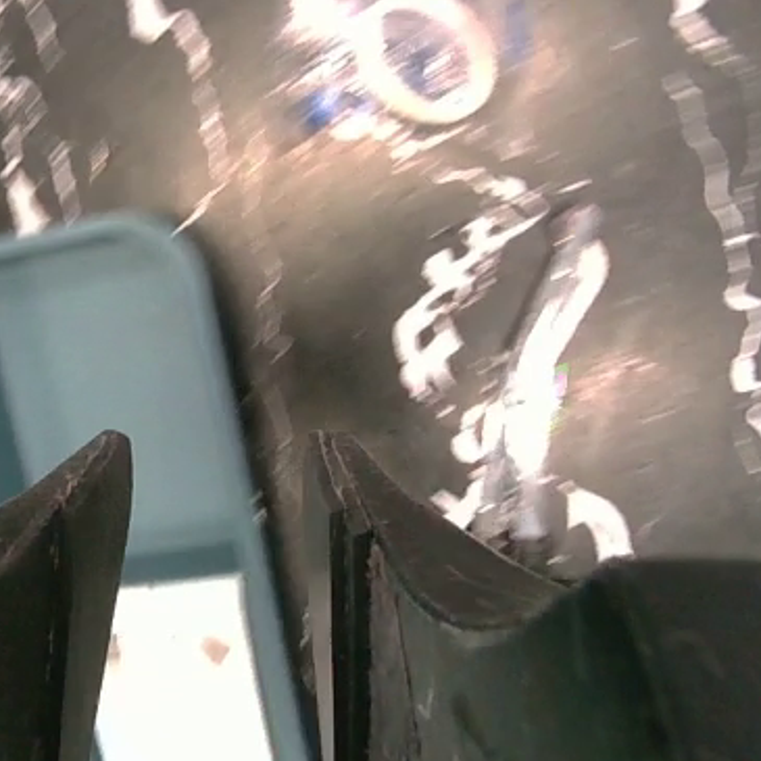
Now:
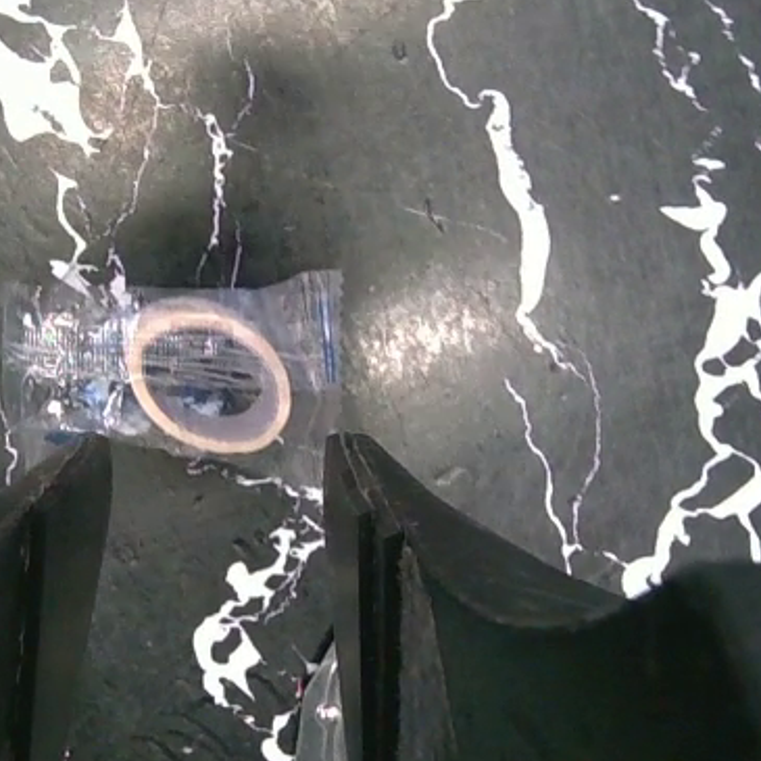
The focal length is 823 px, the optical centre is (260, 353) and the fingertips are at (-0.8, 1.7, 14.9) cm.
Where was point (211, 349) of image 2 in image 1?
[426, 41]
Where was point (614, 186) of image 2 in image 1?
out of view
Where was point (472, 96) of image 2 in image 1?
out of view
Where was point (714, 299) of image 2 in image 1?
out of view
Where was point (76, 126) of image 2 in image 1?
out of view
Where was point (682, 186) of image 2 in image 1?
out of view
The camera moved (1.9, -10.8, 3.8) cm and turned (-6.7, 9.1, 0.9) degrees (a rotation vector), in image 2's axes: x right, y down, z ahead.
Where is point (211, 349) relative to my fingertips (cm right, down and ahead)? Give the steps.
Match in image 1: (426, 41)
Lens distortion: small
With the camera's turn undone = (426, 41) rotated by (6.7, -9.1, -0.9) degrees = (292, -69)
Shift in y = -69 - 349 = -418 px
Pixels from centre = -69 - 353 = -422 px
Depth = (focal length × move down - pixels from centre × move ahead) / shift = (823 × (-10.8) - (-422) × 3.8) / (-418) = (-8888.4 - (-1603.6)) / (-418) = -7284.8 / (-418) = 17.4 cm
Right of the camera = (x - centre x) × depth / focal length = (211 - 260) × 17.4 / 823 = -1.0 cm
Down from the camera = (y - centre y) × depth / focal length = (349 - 353) × 17.4 / 823 = -0.1 cm
Offset = (right, down, depth) - fingertips = (-1.0, -0.1, 17.4) - (-0.8, 1.7, 14.9) = (-0.2, -1.8, 2.5) cm
Would the fingertips close on that exact spot? no
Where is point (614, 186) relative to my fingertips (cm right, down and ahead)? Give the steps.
Match in image 1: out of view, so can't triangulate
Depth by eye ≈ 17.4 cm
Right of the camera = (x - centre x) × depth / focal length = (614 - 260) × 17.4 / 823 = 7.5 cm
Down from the camera = (y - centre y) × depth / focal length = (186 - 353) × 17.4 / 823 = -3.5 cm
Offset = (right, down, depth) - fingertips = (7.5, -3.5, 17.4) - (-0.8, 1.7, 14.9) = (8.3, -5.2, 2.5) cm
Would the fingertips close on that exact spot? no
